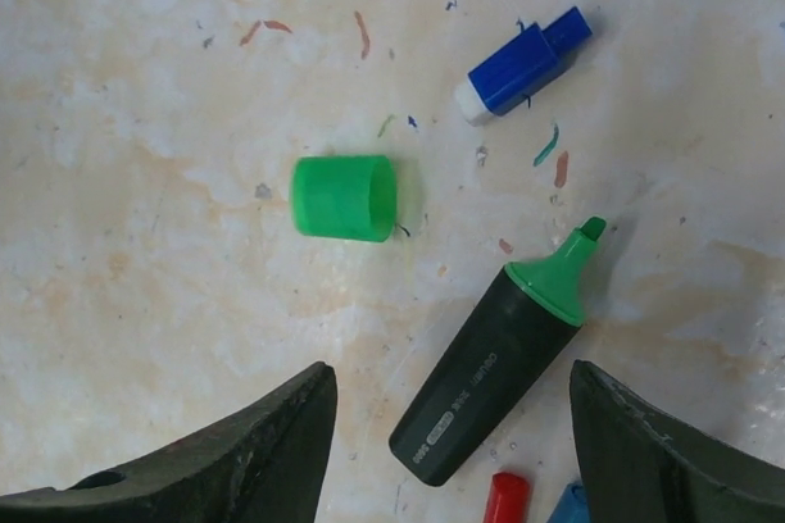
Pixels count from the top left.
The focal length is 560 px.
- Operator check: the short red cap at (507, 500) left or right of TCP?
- Pretty sure it's right.
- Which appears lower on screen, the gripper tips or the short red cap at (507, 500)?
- In the picture, the short red cap at (507, 500) appears lower than the gripper tips.
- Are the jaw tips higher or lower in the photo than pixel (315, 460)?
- The jaw tips are higher in the photo.
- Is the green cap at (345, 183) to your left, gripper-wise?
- Yep
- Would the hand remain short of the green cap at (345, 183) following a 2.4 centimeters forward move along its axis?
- Yep
